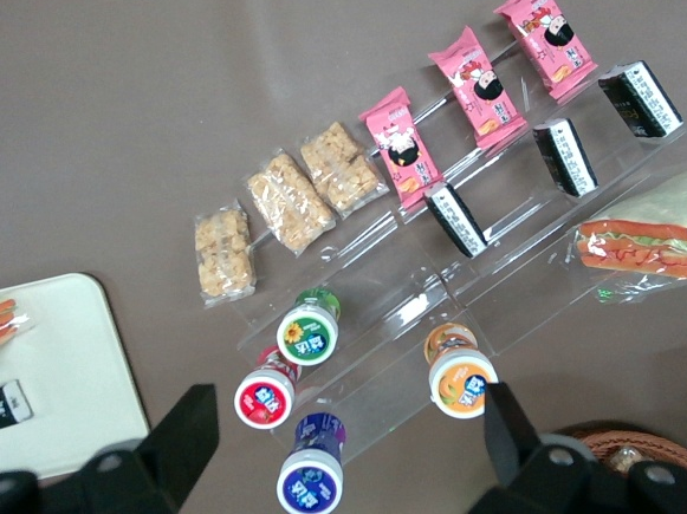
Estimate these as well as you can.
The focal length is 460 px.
| left or right from the fingertips to the sandwich | right |
| Cam-frame fingertip up/down to face the sandwich | up |
